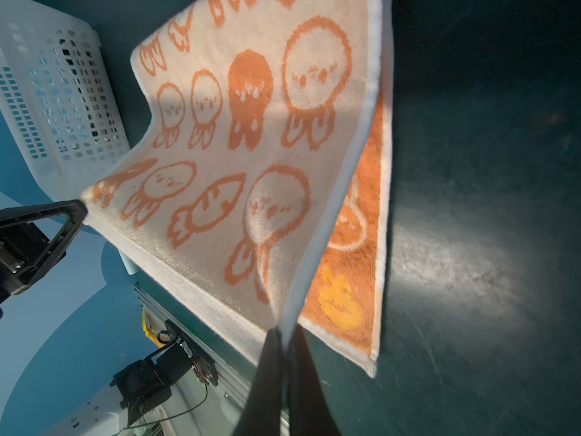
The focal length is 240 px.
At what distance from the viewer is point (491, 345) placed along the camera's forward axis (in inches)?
6.02

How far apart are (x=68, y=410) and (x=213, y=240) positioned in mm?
914

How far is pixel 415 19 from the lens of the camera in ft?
0.368

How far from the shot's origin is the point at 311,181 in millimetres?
134

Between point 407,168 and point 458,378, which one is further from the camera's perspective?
point 458,378

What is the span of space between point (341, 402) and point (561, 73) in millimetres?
293

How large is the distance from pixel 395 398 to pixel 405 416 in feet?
0.054

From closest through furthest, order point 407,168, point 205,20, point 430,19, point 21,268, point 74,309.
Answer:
point 430,19 → point 407,168 → point 205,20 → point 21,268 → point 74,309

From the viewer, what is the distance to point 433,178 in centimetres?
13.5

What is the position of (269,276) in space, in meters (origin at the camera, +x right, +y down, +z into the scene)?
(-0.010, 0.025, 0.114)

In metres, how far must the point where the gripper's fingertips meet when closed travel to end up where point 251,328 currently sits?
0.013

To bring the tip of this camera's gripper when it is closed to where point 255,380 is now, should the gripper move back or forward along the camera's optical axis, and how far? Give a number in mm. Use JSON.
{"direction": "back", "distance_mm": 26}

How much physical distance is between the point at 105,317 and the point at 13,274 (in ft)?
2.107

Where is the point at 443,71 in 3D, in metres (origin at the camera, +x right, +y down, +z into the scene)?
(0.071, -0.065, 0.115)

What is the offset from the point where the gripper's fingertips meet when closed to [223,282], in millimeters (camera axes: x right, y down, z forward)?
(-28, -15, 26)

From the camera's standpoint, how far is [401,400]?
215 millimetres

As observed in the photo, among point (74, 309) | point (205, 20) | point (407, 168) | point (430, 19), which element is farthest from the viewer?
point (74, 309)

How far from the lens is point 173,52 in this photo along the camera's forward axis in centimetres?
19.8

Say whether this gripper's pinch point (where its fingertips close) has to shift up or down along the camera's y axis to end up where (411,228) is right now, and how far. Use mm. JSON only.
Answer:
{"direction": "up", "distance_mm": 39}

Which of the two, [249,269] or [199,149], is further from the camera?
[199,149]

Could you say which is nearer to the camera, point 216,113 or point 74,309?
point 216,113

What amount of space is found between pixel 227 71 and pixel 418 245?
0.174 metres

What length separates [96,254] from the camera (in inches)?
26.08

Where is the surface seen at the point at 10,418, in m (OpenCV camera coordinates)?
(-0.666, 0.445, 0.580)

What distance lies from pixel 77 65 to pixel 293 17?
323mm

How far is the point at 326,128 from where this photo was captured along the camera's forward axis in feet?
0.475

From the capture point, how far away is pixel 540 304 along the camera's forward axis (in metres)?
0.130
